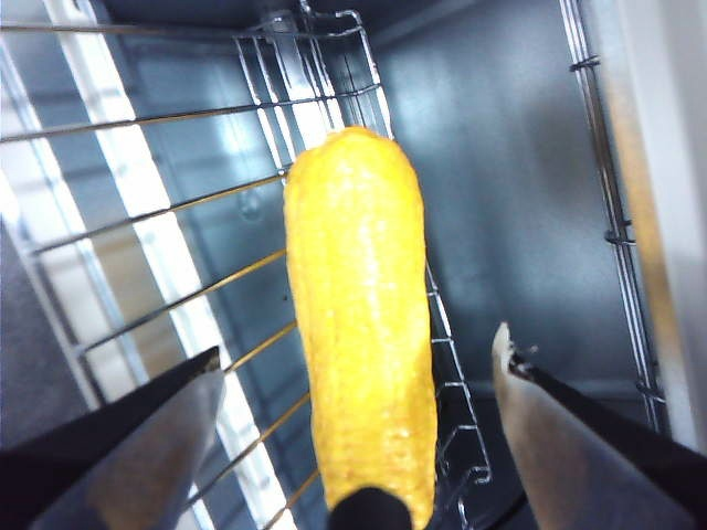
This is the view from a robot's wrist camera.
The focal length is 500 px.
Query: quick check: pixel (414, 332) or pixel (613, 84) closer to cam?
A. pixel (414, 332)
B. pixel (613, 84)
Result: B.
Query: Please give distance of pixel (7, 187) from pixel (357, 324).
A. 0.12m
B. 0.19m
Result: A.
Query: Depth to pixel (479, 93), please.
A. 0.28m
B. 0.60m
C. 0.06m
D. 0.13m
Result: A.
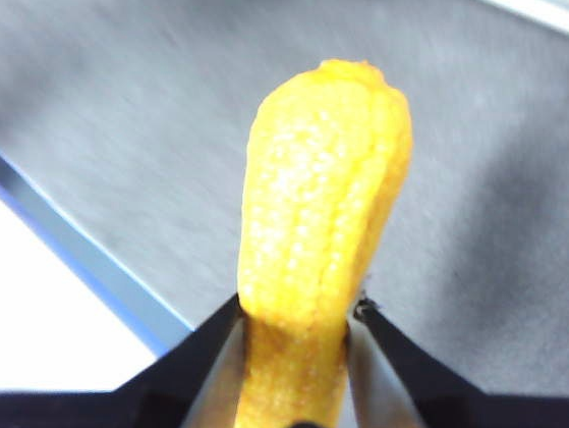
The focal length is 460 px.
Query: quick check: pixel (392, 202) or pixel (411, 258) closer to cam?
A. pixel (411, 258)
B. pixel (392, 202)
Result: B.
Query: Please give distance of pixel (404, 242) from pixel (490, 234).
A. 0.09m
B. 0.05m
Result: B.
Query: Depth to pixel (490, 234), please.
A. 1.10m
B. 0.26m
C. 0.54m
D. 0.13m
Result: B.
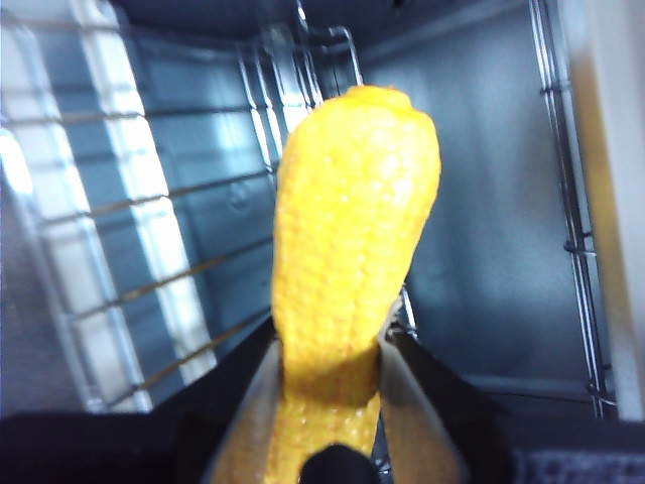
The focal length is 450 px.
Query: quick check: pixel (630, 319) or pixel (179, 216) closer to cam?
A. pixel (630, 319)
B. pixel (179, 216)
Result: A.
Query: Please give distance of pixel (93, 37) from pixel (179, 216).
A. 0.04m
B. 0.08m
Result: B.
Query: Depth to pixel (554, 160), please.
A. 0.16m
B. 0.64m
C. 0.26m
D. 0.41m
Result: C.
